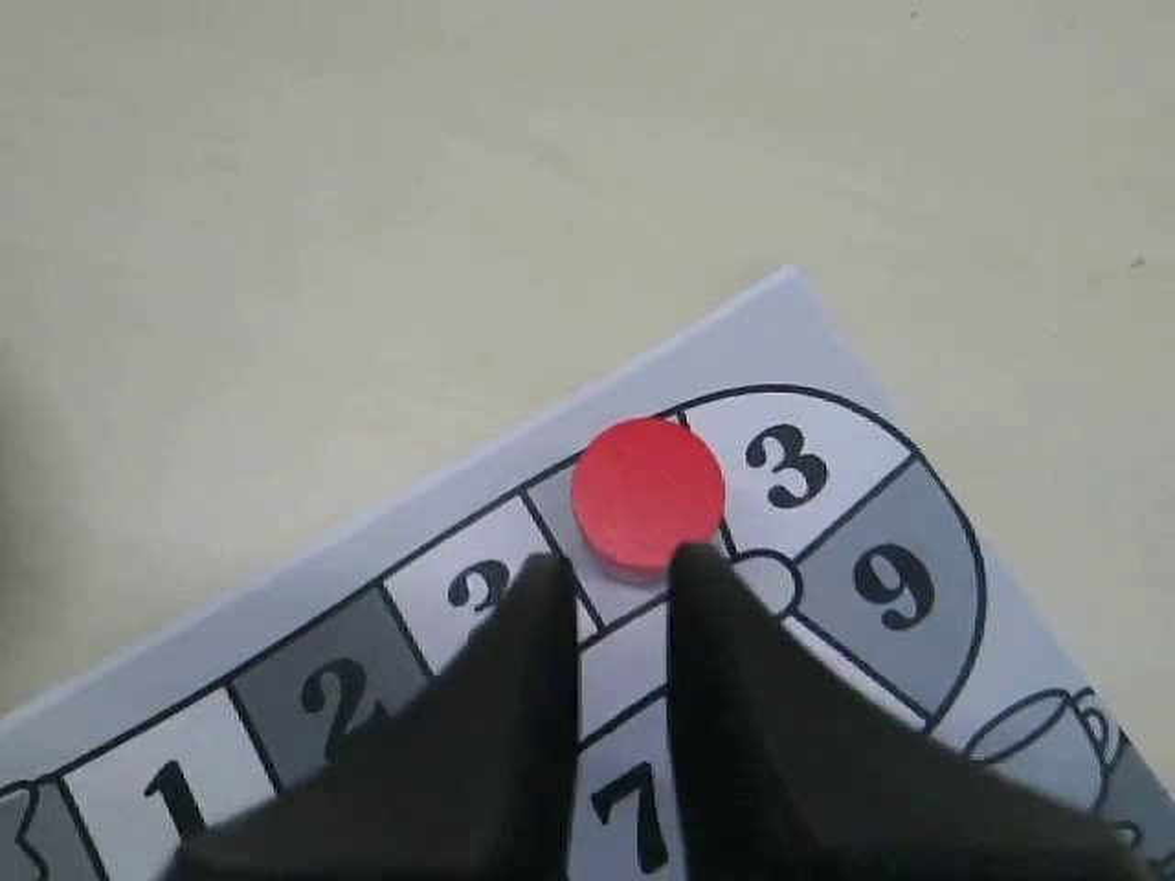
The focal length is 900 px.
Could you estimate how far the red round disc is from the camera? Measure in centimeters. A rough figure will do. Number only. 20
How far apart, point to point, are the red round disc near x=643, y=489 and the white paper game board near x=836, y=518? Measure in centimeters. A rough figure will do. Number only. 8
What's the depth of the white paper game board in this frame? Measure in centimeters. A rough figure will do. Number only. 25
